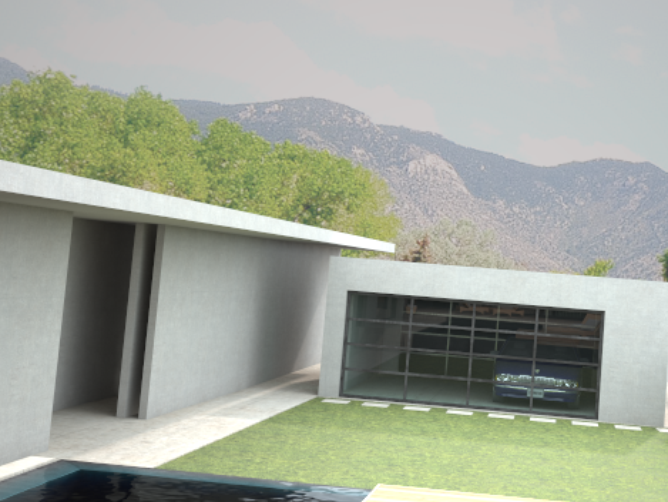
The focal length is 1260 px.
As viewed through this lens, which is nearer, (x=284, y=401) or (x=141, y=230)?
(x=141, y=230)

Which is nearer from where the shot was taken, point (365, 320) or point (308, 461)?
point (308, 461)

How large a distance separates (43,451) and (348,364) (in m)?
10.2

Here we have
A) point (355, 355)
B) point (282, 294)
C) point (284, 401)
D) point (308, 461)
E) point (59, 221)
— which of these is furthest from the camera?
point (282, 294)

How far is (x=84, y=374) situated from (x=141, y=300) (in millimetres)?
1938

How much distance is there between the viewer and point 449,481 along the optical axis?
16.0 metres

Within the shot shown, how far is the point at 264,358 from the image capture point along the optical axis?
2724 centimetres

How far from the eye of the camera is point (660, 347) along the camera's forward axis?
24273 millimetres

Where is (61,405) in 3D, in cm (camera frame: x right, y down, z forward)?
(-422, 239, 2043)

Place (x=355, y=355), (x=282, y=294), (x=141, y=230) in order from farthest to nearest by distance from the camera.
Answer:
(x=282, y=294) > (x=355, y=355) > (x=141, y=230)

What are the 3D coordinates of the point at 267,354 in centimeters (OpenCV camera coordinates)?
(-140, 219, 2747)

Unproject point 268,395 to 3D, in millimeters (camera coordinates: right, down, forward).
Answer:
(-1232, 2760, 24785)

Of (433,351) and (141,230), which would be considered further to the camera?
(433,351)

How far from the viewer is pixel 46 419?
1604 centimetres

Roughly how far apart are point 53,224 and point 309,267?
51.9ft

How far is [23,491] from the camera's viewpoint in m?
10.4

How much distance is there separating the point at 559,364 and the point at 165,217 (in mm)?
11649

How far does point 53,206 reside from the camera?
47.0 feet

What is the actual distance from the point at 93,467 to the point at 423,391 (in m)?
14.1

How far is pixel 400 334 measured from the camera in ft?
83.2

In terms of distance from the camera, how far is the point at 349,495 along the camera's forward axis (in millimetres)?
11101

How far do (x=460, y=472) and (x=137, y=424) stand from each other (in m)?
5.20

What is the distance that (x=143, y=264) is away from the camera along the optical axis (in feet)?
65.9
